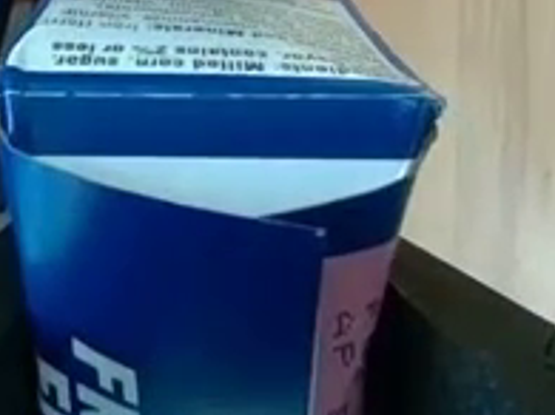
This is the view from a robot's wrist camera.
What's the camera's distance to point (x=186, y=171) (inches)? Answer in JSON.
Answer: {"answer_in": 2.9}
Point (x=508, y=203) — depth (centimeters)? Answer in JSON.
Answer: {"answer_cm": 35.5}
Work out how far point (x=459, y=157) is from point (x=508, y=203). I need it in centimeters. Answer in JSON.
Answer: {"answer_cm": 2.4}
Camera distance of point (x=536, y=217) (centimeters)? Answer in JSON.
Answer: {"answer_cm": 35.5}
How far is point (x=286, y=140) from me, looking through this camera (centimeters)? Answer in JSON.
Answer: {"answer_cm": 7.5}
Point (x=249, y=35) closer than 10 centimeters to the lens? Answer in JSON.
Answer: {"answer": true}
